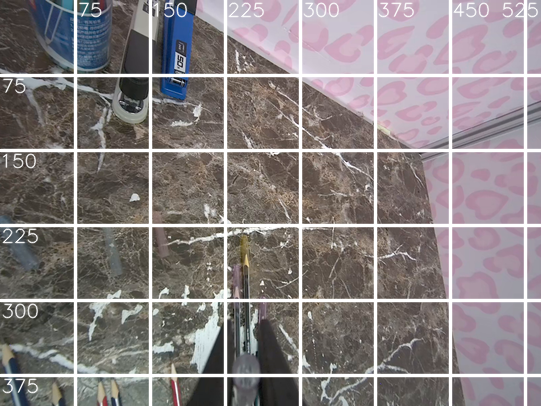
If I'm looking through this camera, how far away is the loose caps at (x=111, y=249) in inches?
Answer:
8.3
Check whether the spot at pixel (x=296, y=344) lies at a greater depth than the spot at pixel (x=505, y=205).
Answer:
No.
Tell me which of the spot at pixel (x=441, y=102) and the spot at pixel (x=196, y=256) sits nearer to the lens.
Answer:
spot at pixel (x=196, y=256)
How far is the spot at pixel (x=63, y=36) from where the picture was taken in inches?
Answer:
7.3
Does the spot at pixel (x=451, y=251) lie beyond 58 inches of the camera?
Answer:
No.
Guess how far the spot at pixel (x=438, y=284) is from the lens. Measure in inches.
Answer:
24.2
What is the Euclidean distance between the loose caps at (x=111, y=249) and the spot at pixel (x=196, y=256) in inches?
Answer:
3.5
